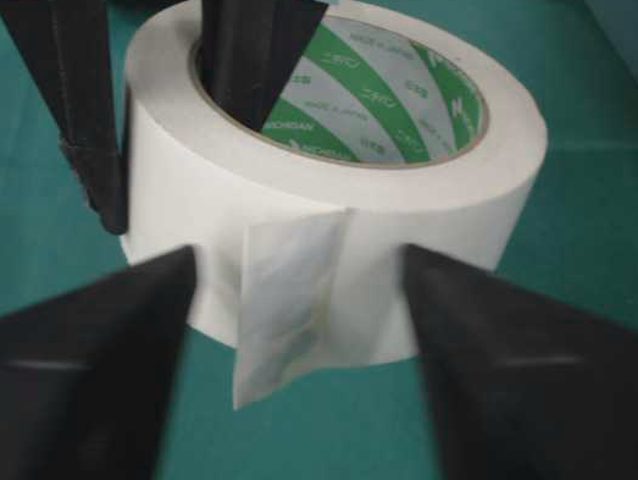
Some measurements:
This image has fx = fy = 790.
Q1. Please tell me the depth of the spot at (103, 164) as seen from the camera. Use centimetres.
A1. Estimated at 18.9 cm.

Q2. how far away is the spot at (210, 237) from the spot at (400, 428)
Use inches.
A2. They're about 10.1 in apart.

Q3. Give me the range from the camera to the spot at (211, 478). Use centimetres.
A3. Its depth is about 36.6 cm.

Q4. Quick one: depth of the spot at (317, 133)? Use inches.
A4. I'd estimate 10.2 in.

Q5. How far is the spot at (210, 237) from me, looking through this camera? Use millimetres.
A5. Close to 169 mm.

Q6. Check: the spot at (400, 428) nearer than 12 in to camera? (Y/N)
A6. N

